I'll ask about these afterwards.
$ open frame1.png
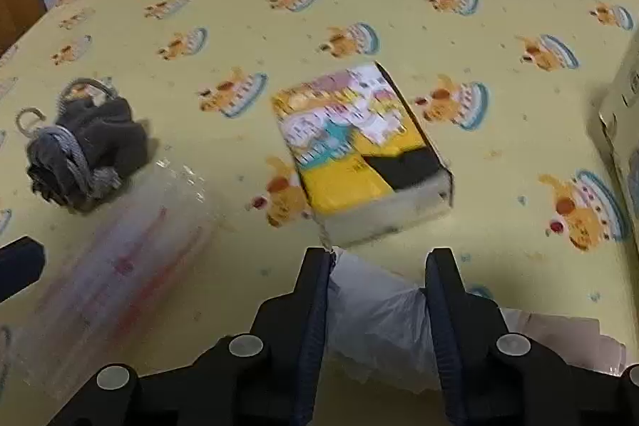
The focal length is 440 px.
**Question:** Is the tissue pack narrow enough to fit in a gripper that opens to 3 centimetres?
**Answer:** no

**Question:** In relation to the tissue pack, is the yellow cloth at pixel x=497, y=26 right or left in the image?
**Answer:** right

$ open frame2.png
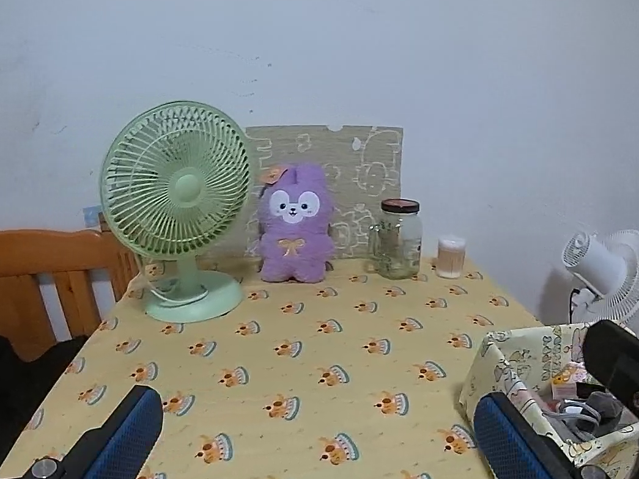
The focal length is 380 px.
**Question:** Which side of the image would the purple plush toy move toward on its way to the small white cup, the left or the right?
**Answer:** right

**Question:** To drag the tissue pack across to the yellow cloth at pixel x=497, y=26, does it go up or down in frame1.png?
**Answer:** up

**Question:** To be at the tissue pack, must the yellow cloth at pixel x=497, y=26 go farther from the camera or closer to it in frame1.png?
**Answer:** closer

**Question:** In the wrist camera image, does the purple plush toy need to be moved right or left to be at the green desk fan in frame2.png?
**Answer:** left

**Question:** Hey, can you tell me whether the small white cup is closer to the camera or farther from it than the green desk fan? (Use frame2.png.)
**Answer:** farther

